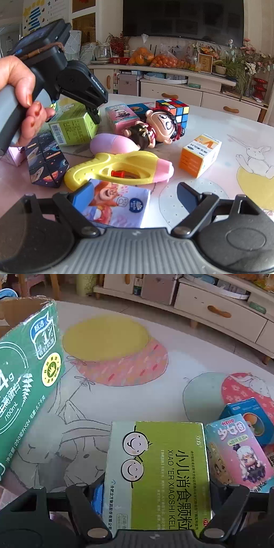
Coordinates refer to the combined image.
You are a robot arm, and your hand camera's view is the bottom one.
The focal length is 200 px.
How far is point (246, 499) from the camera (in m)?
0.078
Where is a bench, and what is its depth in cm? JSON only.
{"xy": [195, 346], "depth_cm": 28.8}
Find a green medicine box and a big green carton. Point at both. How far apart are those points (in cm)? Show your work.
Green medicine box: pixel (160, 474), depth ≈ 10.9 cm
Big green carton: pixel (3, 397), depth ≈ 11.9 cm
Offset in the image plane ≈ 13.1 cm
Depth offset = 11.9 - 10.9 = 1.0 cm
Distance = √(offset in the image plane² + depth offset²) = √(13.1² + 1.0²) = 13.1 cm
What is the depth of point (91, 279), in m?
1.076
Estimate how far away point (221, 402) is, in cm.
23.4
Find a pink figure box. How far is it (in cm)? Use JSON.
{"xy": [238, 453], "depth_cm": 15.6}
